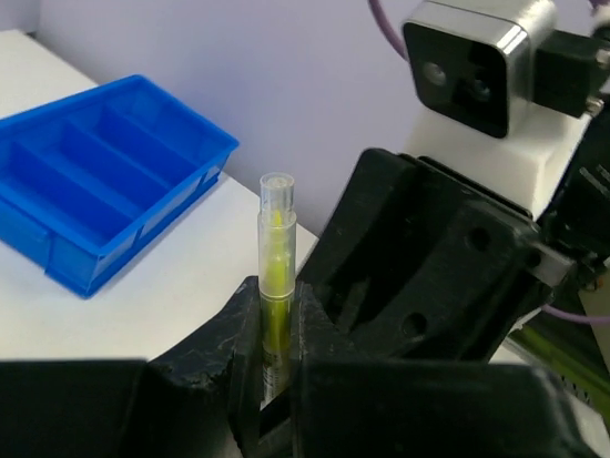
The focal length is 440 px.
Input: depth check: pixel (x=588, y=67) vs pixel (x=128, y=334), which is farther
Output: pixel (x=128, y=334)
Input: Pixel (x=151, y=154) or pixel (x=108, y=254): which one is farther away from the camera?
Output: pixel (x=151, y=154)
Input: Estimate the camera's range to pixel (x=27, y=94). [mm] Just the number.
Output: 658
Input: Depth to pixel (x=353, y=164), please. [mm] Just the number.
Output: 743
Input: Could you tell me how far apart pixel (x=151, y=154) and pixel (x=353, y=164) really are? [mm] Just the number.
Output: 325
